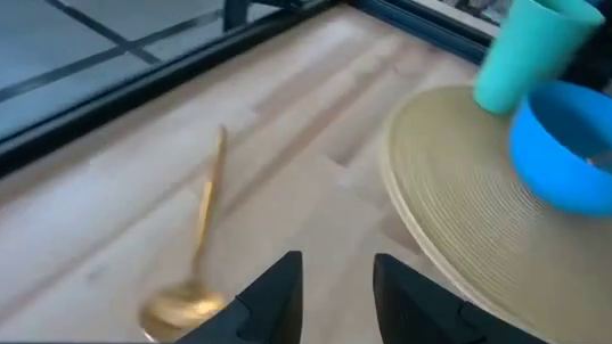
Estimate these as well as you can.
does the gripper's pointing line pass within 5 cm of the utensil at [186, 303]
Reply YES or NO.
NO

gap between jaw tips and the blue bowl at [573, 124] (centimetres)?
43.7

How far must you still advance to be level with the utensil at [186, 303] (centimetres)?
11.4

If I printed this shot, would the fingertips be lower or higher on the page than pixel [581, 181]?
lower

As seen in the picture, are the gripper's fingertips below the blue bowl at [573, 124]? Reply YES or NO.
YES

